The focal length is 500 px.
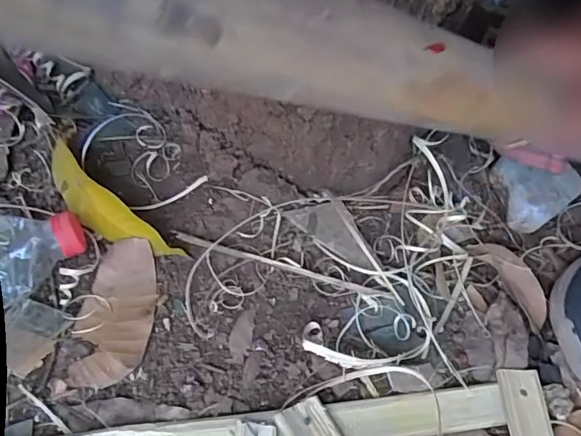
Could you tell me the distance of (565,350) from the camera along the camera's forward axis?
349 millimetres

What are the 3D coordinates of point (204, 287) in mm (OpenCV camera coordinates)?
(-62, 50, 360)

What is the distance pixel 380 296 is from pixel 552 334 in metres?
0.134

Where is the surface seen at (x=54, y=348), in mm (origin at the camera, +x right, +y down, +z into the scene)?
(-153, 84, 324)

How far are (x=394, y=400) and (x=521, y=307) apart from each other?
12.7 centimetres

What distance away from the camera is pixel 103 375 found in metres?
0.319

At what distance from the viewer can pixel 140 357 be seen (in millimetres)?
325

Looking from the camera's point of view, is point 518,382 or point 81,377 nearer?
point 81,377

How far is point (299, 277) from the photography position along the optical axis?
379 mm

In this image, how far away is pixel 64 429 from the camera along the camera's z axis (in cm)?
30.2

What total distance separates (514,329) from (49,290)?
33.1 centimetres

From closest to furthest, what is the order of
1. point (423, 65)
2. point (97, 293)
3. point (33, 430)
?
1. point (423, 65)
2. point (33, 430)
3. point (97, 293)

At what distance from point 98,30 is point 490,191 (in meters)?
0.408

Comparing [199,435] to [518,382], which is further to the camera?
[518,382]

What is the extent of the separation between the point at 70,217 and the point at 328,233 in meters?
0.190

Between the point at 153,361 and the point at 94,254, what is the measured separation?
9.3cm

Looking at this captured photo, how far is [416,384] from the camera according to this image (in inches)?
13.59

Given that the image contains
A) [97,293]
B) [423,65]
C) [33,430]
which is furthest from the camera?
[97,293]

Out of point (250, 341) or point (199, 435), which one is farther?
point (250, 341)

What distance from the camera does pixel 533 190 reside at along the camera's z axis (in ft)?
1.379

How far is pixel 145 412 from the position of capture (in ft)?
1.025

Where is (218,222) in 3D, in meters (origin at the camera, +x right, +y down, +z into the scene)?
(-0.056, 0.003, 0.389)

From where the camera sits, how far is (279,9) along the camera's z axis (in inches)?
5.81
